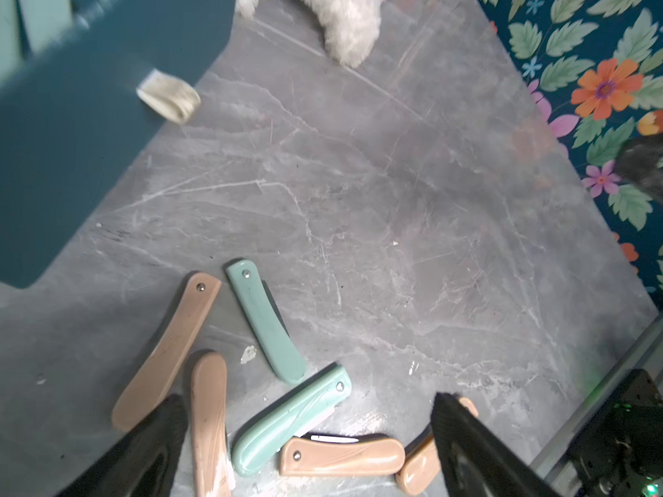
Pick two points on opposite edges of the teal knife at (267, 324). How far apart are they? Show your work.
Actual size ≈ 9.8 cm
Edges: (236, 262), (297, 383)
Apparent size = sqrt((297 - 236)^2 + (383 - 262)^2) = 136 px
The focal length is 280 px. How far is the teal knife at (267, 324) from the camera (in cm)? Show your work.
Depth = focal length * actual size / apparent size = 280 * 9.8 / 136 = 20.2 cm
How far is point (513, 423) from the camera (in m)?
0.277
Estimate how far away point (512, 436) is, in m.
0.272
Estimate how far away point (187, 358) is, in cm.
19.0
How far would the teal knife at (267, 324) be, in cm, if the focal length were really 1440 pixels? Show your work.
Depth = focal length * actual size / apparent size = 1440 * 9.8 / 136 = 103.8 cm
